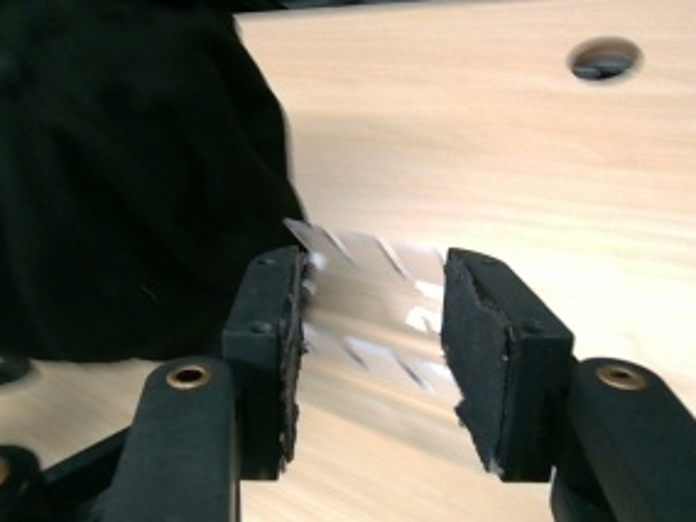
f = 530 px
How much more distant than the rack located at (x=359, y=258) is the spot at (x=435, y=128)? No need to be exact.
~6 cm.

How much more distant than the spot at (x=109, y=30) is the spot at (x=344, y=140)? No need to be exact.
~23 cm.

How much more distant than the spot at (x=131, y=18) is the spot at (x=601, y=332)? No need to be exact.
~7 cm.

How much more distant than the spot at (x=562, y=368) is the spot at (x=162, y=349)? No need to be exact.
~20 cm.

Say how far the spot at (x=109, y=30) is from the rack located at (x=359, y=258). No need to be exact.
~22 cm.

